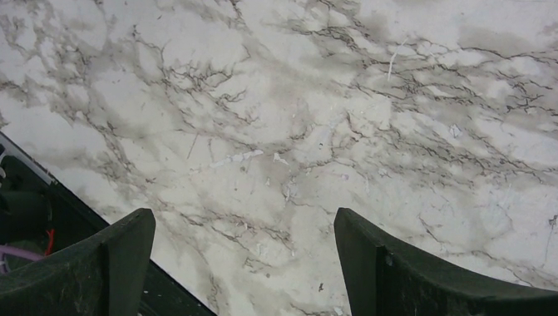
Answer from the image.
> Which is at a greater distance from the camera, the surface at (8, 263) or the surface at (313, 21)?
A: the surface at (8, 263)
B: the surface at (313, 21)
A
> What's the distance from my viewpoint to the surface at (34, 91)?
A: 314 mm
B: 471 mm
B
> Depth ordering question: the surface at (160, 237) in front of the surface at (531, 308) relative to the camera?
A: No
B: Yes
A
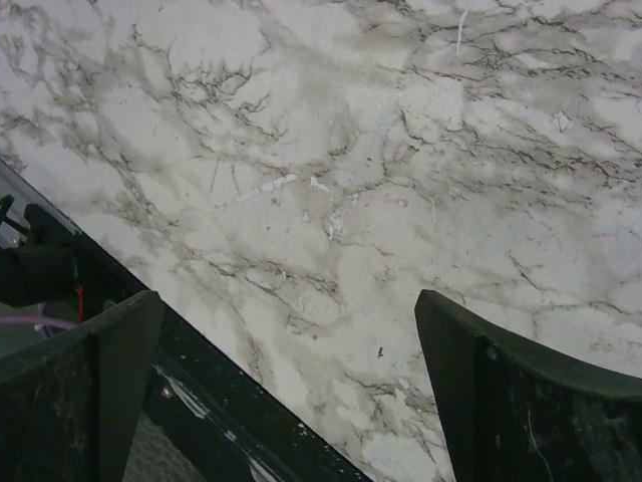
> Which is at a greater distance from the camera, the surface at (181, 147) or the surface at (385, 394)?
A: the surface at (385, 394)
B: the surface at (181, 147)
B
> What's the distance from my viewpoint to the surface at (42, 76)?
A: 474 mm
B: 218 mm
A
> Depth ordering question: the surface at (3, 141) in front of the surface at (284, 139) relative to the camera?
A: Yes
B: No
B
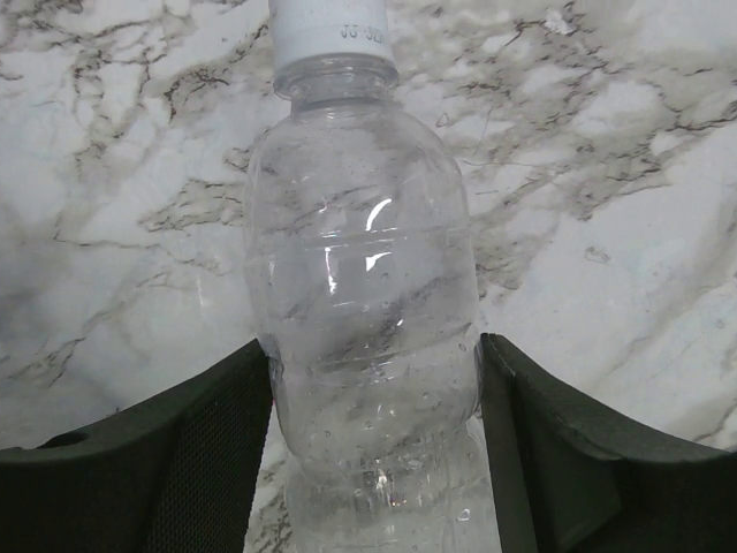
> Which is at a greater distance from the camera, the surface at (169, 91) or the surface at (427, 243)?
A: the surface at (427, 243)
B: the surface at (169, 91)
B
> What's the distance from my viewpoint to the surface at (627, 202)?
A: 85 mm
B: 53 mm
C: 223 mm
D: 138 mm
C
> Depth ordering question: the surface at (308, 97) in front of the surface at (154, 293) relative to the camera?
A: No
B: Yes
B
